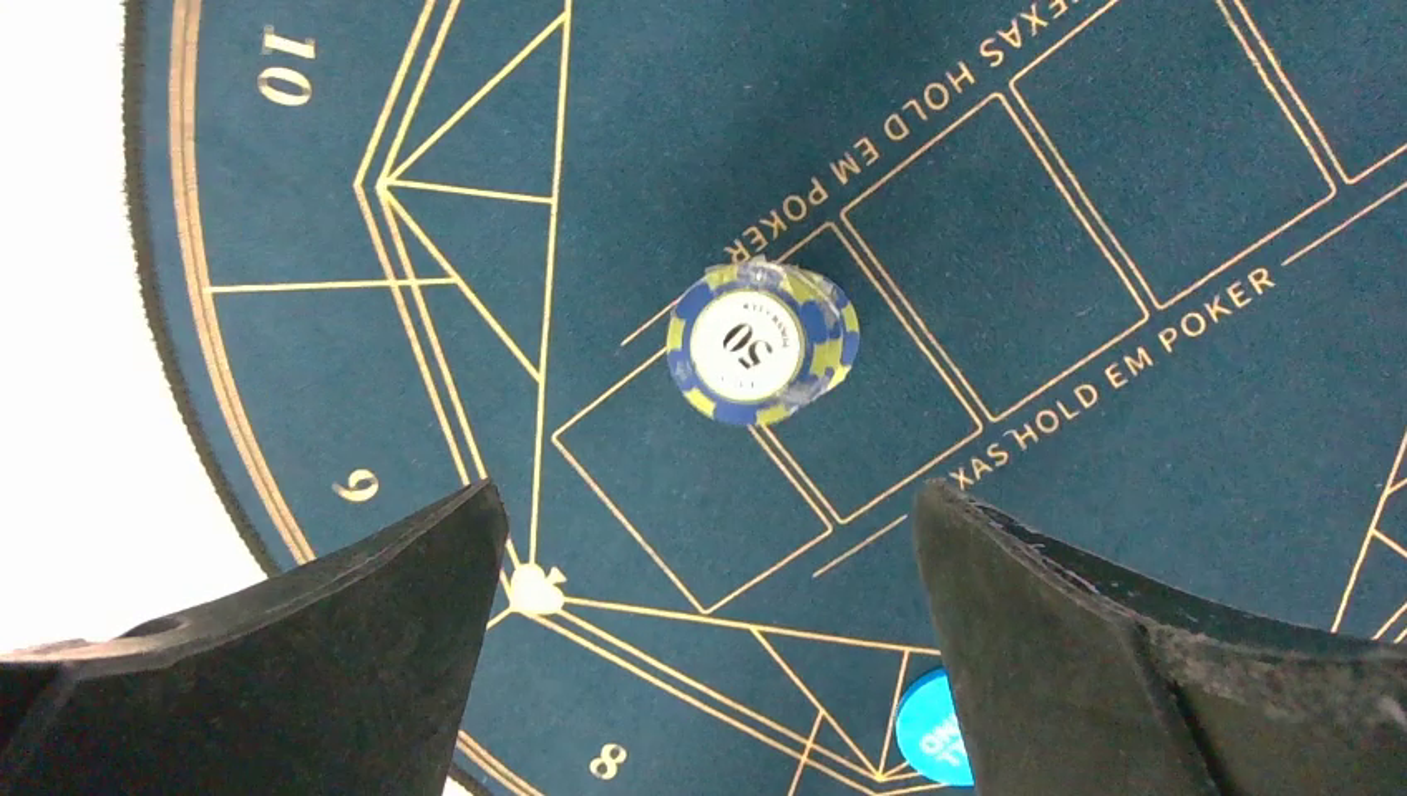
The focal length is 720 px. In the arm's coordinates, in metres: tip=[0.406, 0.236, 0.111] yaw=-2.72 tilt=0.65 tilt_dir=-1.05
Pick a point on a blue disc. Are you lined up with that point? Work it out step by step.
Blue disc: pixel (925, 722)
Where the gripper would land if lowered vertically: (733, 390)
Error right in the image ~ 0.073 m
Error up in the image ~ -0.127 m
Image right, in the arm's axes = (cos(yaw), sin(yaw)) = (cos(-2.72), sin(-2.72)) = (-0.912, -0.409)
Image up, in the arm's axes = (-sin(yaw), cos(yaw)) = (0.409, -0.912)
Move = error right * image right + error up * image up = 0.073 * (-0.912, -0.409) + (-0.127) * (0.409, -0.912) = (-0.119, 0.086) m
Target = tip + move = (0.406, 0.236) + (-0.119, 0.086) = (0.287, 0.322) m
Distance to move = sqrt((-0.119)**2 + 0.086**2) = 0.147 m
Lined up (within 0.02 m)? 0.147 >= 0.02, so no
